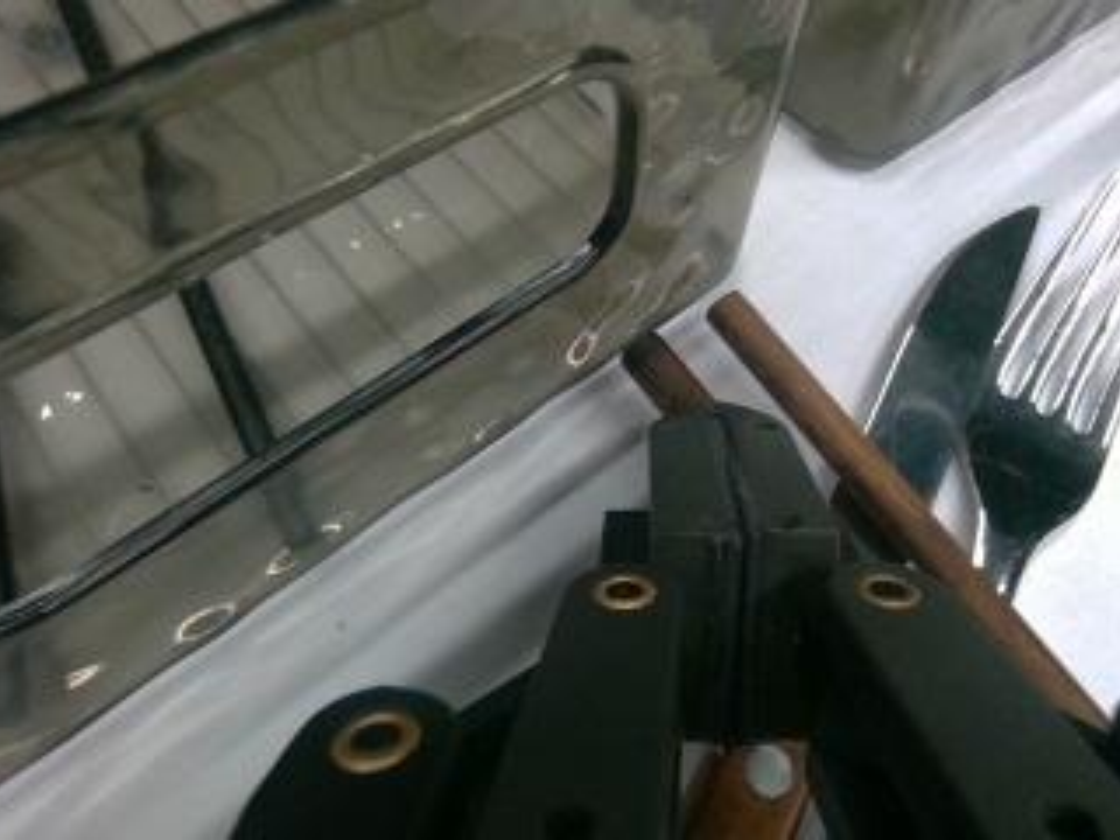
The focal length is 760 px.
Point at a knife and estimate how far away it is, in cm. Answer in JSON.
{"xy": [925, 404], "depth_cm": 12.7}
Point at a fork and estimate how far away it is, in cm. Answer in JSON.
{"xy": [1058, 376], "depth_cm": 13.5}
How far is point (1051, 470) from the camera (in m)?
0.12
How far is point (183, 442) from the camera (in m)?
0.12
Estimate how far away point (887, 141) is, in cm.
14.9
